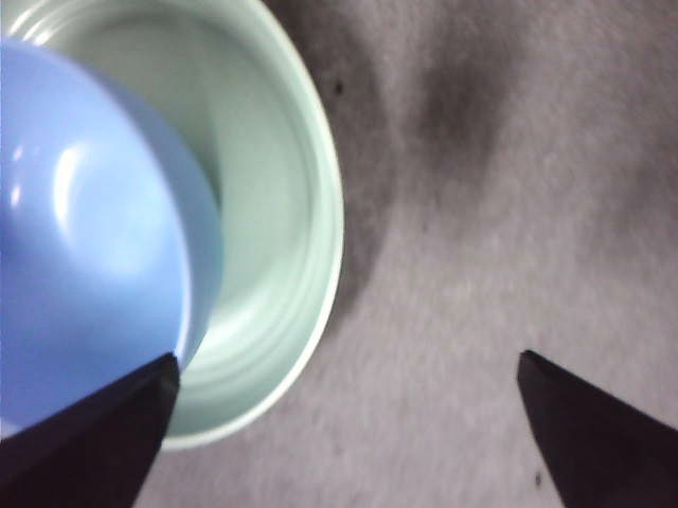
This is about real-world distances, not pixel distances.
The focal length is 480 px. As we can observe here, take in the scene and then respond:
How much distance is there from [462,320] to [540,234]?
4.2cm

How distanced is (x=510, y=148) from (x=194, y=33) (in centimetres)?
12.7

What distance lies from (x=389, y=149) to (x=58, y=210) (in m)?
0.150

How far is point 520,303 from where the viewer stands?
0.174 m

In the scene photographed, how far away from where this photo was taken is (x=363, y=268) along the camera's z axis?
18.8cm

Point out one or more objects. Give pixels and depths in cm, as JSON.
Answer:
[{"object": "bowl", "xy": [86, 243], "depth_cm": 21.6}, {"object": "plate", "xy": [286, 213], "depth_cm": 19.1}]

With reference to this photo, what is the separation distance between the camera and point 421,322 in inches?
7.32

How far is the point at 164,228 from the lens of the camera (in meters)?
0.205

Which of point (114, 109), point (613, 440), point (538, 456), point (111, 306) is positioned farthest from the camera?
point (111, 306)

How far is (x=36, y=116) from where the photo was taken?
0.193 meters

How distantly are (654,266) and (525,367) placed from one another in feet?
0.250

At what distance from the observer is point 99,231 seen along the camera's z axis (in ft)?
0.702

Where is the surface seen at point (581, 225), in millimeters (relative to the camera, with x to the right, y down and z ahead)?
(79, -9, 163)

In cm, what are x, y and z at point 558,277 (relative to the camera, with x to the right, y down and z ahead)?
(7.4, 0.9, 16.8)

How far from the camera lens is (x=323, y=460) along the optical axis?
21.3 centimetres

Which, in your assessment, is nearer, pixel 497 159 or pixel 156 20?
pixel 497 159

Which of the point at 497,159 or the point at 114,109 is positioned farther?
the point at 497,159

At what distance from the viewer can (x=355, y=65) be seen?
17.2 centimetres
